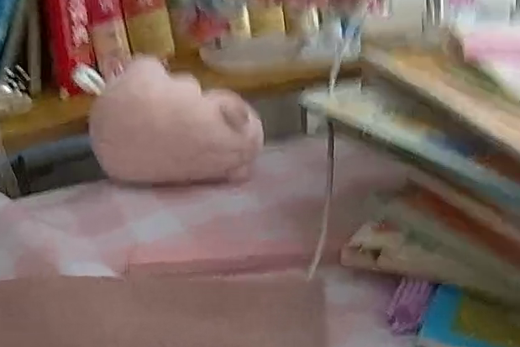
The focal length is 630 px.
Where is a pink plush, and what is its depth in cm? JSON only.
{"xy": [156, 128], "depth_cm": 37.8}
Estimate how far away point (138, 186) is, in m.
0.40
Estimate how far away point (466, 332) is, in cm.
22.6
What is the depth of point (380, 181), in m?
0.36
